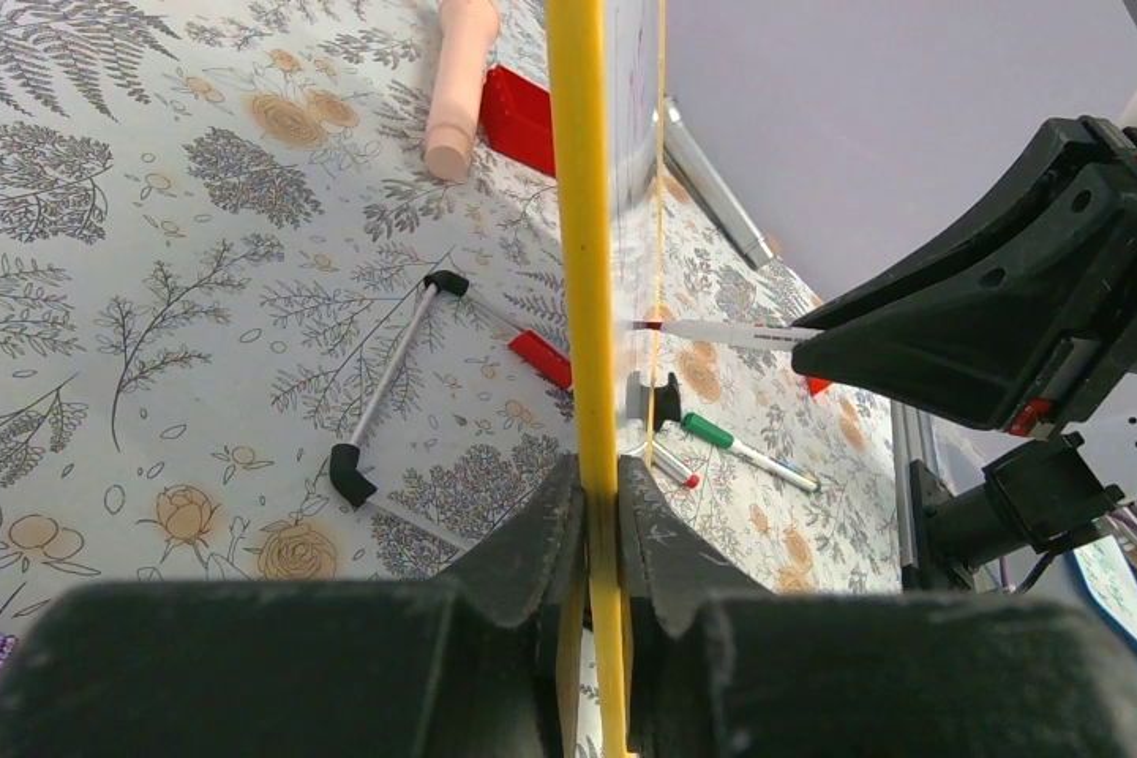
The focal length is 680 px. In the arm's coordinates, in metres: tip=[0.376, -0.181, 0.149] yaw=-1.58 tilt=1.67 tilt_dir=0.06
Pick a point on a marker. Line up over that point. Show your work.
Marker: at (697, 425)
Where the gripper would land: (346, 684)
Offset right in the picture ≈ 0.178 m
Offset up in the picture ≈ 0.219 m
Picture right, in the arm's axes = (cos(yaw), sin(yaw)) = (cos(-1.58), sin(-1.58)) = (-0.009, -1.000)
Picture up, in the arm's axes = (-sin(yaw), cos(yaw)) = (1.000, -0.009)
Move = offset right × picture right + offset up × picture up = 0.178 × (-0.009, -1.000) + 0.219 × (1.000, -0.009) = (0.217, -0.180) m
Goal = tip + move = (0.376, -0.181) + (0.217, -0.180) = (0.593, -0.361) m
Length of the move = √(0.217² + (-0.180)²) = 0.282 m
Lined up already (within 0.02 m)? 0.282 ≥ 0.02, so no
